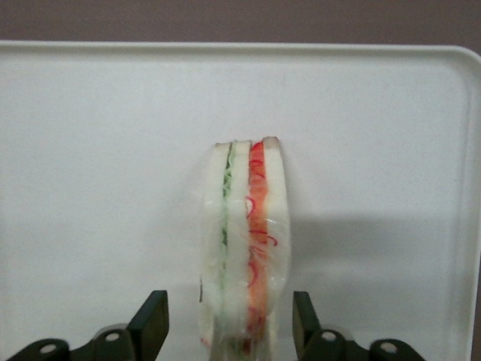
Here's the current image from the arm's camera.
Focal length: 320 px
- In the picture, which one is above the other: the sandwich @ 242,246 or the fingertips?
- the sandwich @ 242,246
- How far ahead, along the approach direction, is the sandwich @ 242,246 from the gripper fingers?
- 0.5 in
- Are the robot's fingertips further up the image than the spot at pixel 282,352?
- yes
